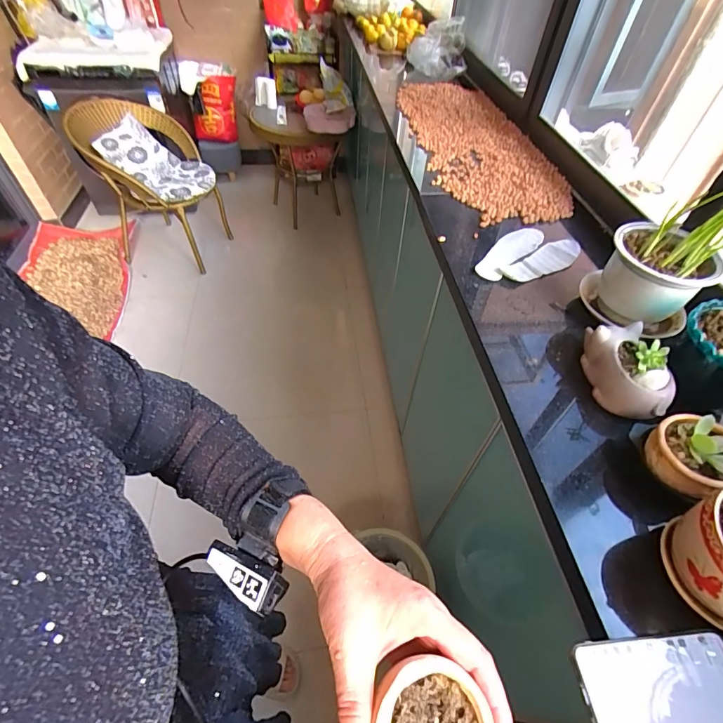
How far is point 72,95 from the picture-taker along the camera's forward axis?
1677 millimetres

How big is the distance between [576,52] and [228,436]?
4.667ft

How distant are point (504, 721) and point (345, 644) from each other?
96mm

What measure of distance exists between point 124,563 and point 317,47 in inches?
92.54

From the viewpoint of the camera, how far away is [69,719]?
16.6 centimetres

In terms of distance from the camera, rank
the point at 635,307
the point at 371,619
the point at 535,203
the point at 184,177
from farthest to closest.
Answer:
the point at 184,177 > the point at 535,203 > the point at 635,307 > the point at 371,619

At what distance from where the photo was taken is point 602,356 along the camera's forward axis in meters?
0.57

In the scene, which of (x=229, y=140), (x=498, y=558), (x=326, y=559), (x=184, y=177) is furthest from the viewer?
(x=229, y=140)

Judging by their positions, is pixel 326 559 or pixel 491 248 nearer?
pixel 326 559

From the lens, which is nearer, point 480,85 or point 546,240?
point 546,240

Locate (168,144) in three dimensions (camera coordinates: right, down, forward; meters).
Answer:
(-0.867, -0.974, 1.779)

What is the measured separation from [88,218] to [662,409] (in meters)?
2.59

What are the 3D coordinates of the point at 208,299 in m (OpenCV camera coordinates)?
(-0.793, -0.321, 2.053)

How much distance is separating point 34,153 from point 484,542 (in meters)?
2.46

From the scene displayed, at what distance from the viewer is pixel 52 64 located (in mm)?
1635

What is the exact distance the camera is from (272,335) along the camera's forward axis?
2.26 m

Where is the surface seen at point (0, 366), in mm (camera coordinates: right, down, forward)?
(-166, 2, 182)

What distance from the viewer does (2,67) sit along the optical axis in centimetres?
157.7

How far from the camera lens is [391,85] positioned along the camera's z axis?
211.9 centimetres

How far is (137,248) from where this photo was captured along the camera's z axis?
6.494 feet

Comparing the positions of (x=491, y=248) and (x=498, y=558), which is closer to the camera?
(x=491, y=248)

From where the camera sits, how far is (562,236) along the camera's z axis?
0.86 m

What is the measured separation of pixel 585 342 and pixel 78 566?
651 mm
